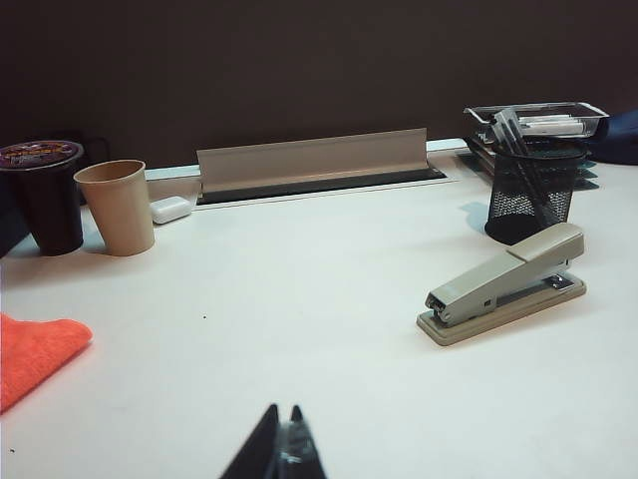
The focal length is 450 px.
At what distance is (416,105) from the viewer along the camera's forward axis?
2.491ft

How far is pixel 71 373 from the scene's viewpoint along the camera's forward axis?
14.01 inches

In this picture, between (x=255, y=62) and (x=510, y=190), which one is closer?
(x=510, y=190)

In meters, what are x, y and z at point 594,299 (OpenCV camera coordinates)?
(0.232, 0.051, 0.396)

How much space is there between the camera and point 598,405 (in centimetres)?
29.5

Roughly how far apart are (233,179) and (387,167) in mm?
253

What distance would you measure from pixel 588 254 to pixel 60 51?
2.404 feet

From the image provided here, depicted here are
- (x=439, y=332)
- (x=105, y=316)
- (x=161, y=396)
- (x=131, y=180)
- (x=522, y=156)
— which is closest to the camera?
(x=161, y=396)

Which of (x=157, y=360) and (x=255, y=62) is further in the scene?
(x=255, y=62)

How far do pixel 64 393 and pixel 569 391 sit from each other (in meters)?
0.361

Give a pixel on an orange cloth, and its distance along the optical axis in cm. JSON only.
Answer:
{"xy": [35, 353], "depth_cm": 34.6}

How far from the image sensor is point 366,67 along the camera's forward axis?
720 mm

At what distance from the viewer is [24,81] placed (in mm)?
662

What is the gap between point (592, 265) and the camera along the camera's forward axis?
444 millimetres

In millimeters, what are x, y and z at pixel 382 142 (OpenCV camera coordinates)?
(89, -161, 739)

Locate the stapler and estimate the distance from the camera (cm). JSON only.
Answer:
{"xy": [507, 284], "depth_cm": 36.3}

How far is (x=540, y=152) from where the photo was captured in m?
0.485

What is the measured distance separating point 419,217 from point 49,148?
0.437 metres

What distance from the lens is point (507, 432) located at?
0.283m
